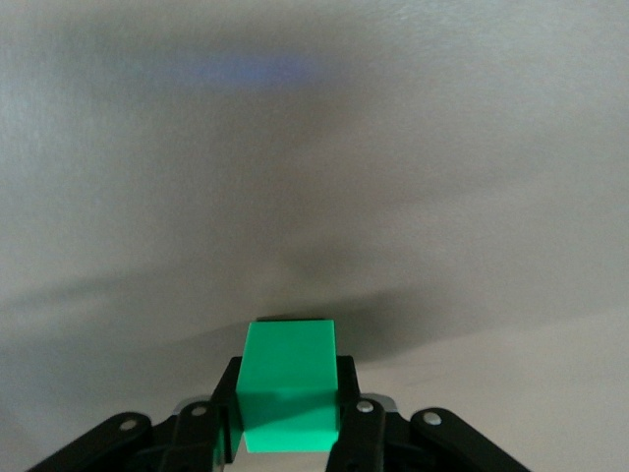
Quick one: is the green cube under 2 in wide? yes
